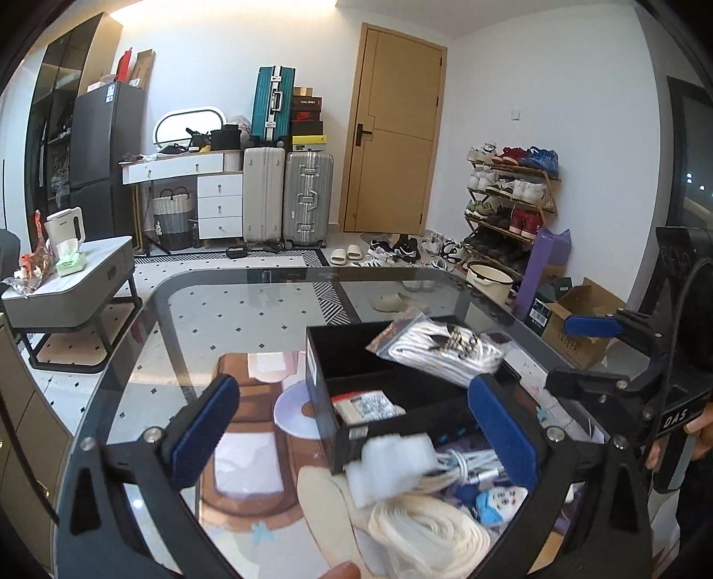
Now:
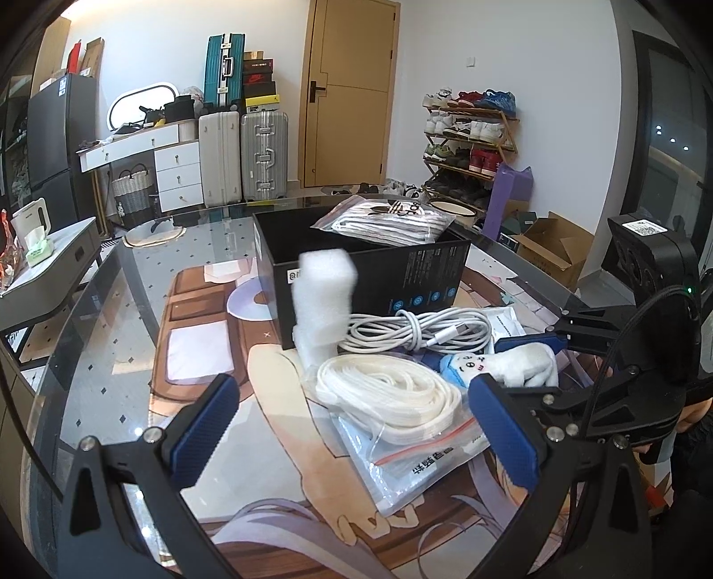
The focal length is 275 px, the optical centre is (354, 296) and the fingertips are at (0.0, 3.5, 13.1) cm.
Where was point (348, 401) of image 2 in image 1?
[400, 548]
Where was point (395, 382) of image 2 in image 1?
[439, 530]
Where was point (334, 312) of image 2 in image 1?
[407, 486]
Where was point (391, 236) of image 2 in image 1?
[447, 372]
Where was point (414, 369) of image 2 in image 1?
[455, 514]
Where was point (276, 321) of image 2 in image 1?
[325, 443]
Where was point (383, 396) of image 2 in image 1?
[428, 546]
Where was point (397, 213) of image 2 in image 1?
[456, 347]
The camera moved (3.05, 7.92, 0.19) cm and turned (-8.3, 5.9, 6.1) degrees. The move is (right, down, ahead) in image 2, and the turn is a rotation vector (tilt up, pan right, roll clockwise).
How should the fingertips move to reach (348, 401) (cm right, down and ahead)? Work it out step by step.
Match in image 1: (400, 548)
Lens distortion: too large to triangulate
Estimated depth ≈ 13.3 cm
Right of the camera ≈ -0.3 cm
Down from the camera ≈ 5.4 cm
Offset = (right, down, depth) − fingertips = (-0.3, 5.4, 13.3) − (0.0, 3.5, 13.1) = (-0.3, 1.9, 0.2) cm
If I closed now, would that point be between the fingertips? no
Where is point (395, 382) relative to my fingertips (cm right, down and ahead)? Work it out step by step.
Match in image 1: (439, 530)
Lens distortion: too large to triangulate
Estimated depth ≈ 14.4 cm
Right of the camera ≈ 2.3 cm
Down from the camera ≈ 4.7 cm
Offset = (right, down, depth) − fingertips = (2.3, 4.7, 14.4) − (0.0, 3.5, 13.1) = (2.3, 1.2, 1.3) cm
If I closed now, would that point be between the fingertips? maybe
